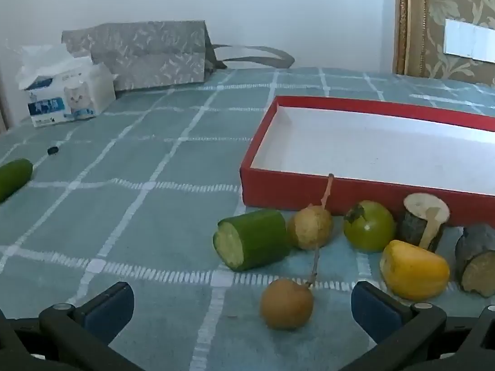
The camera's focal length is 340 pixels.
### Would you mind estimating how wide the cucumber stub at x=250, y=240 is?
The width of the cucumber stub at x=250, y=240 is 33 mm.

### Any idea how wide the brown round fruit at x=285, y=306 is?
The width of the brown round fruit at x=285, y=306 is 27 mm.

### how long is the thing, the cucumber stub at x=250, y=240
The true length of the cucumber stub at x=250, y=240, not its pixel size, is 47 mm.

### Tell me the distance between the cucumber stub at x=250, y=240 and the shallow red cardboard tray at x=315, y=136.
From the cucumber stub at x=250, y=240 to the shallow red cardboard tray at x=315, y=136 it is 213 mm.

